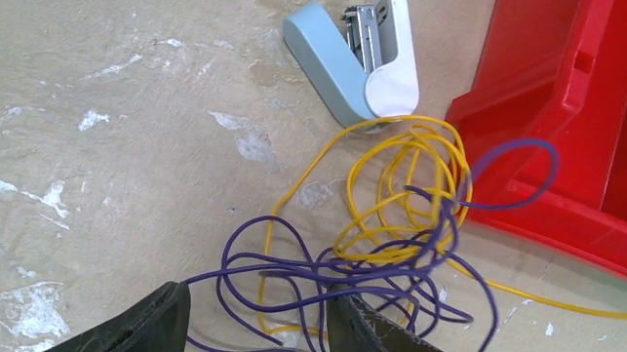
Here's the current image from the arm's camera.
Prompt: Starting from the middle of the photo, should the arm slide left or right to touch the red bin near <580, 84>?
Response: right

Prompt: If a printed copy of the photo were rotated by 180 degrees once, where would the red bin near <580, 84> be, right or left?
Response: left

